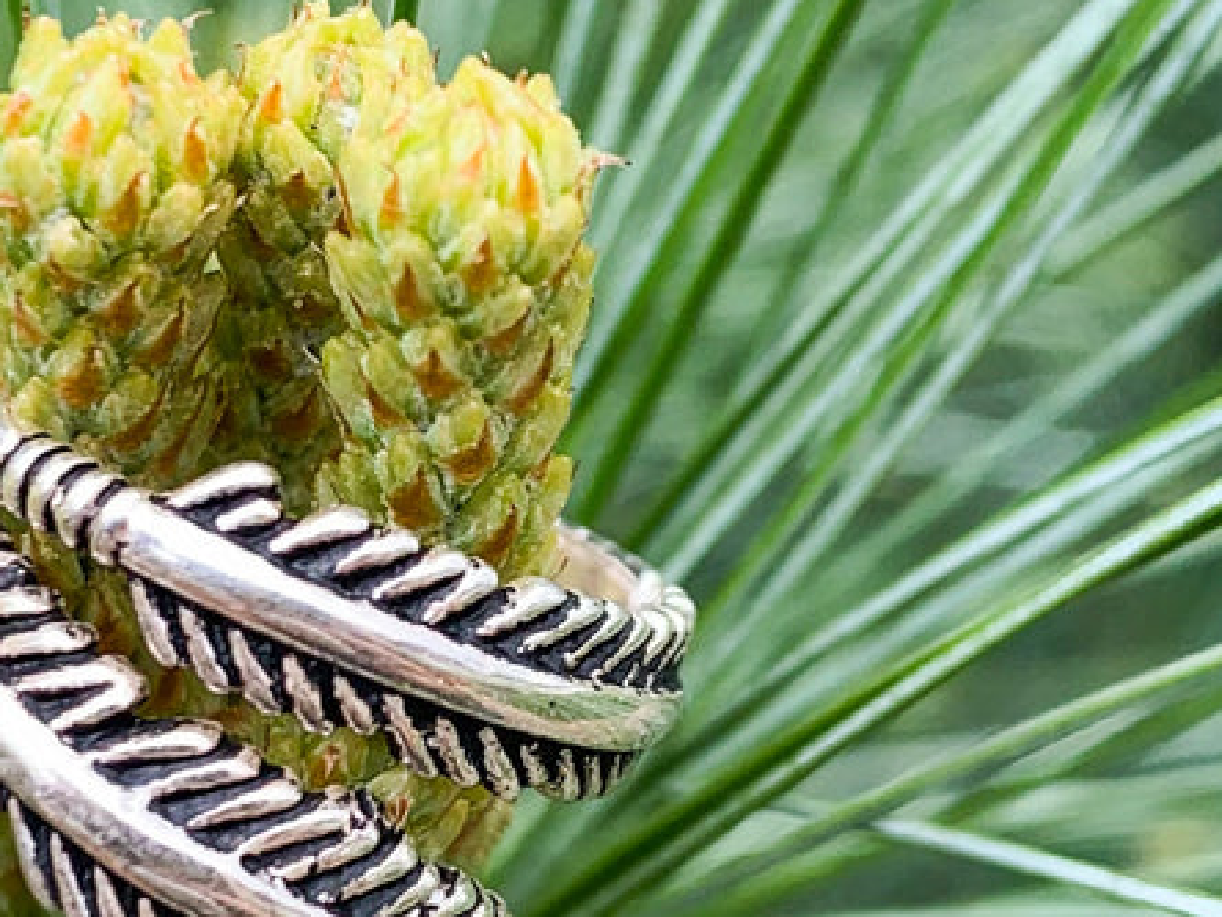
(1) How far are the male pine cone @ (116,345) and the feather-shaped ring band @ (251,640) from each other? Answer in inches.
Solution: around 0.4 in
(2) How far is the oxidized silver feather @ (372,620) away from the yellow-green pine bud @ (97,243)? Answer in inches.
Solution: around 0.5 in
